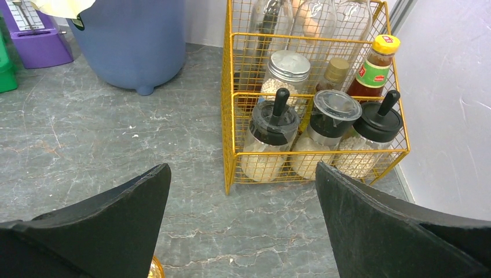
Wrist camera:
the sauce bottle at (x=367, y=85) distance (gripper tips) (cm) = 30.0
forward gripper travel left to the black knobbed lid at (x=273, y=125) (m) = 0.128
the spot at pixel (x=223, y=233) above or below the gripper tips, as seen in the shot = below
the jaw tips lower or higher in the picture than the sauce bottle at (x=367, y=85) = lower
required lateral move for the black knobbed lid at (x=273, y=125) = right
